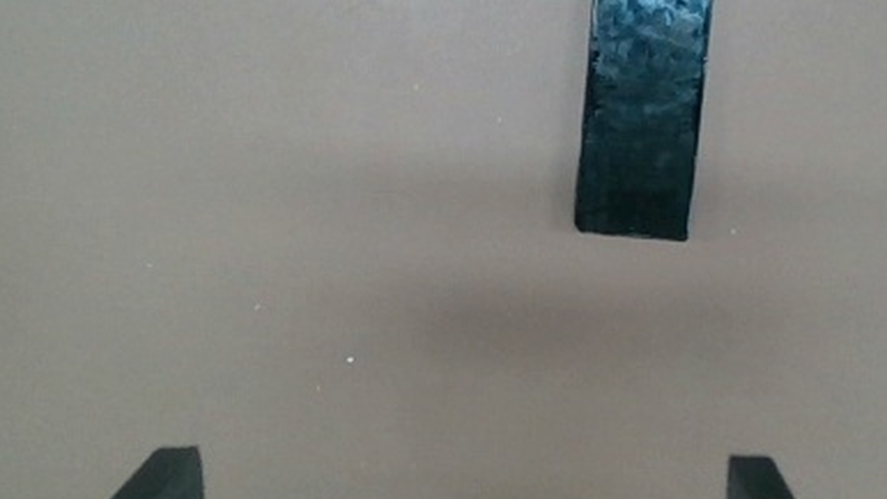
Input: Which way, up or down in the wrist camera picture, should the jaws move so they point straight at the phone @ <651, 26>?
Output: up
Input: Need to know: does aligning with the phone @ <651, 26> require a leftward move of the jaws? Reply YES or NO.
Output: NO
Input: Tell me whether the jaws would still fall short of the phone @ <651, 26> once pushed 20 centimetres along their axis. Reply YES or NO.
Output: YES
